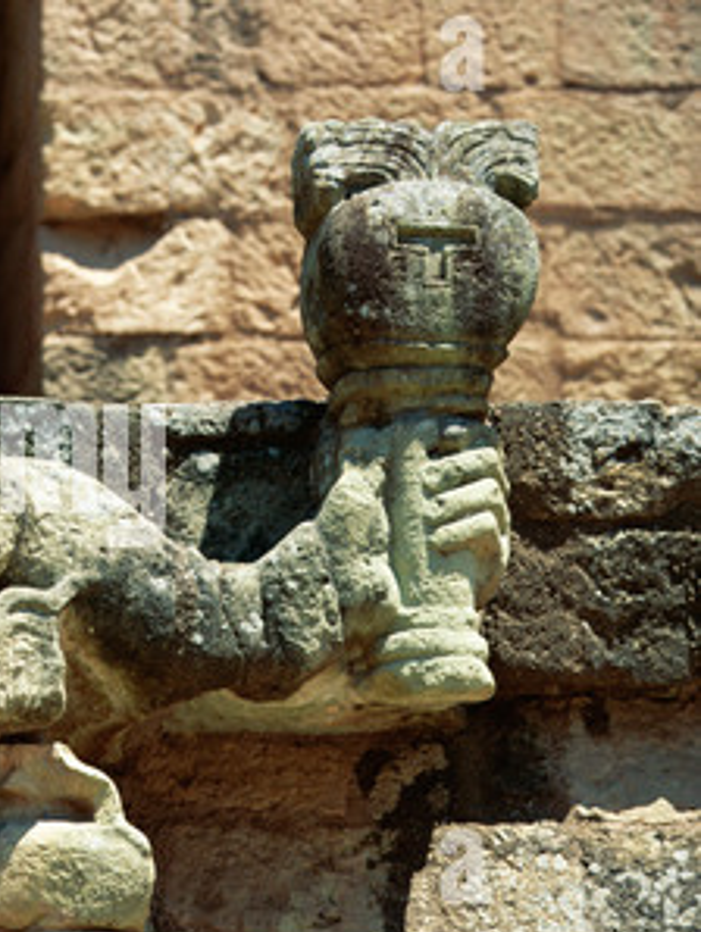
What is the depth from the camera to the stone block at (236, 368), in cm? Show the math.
Opposite edges: (168, 369), (313, 367)
Physical size across the view: about 29.6 cm
Size in the image = sqrt((313 - 168)^2 + (369 - 367)^2) = 145 px
Focal length: about 3470 px
Depth = focal length * physical size / size in the image = 3470 * 29.6 / 145 = 708.4 cm
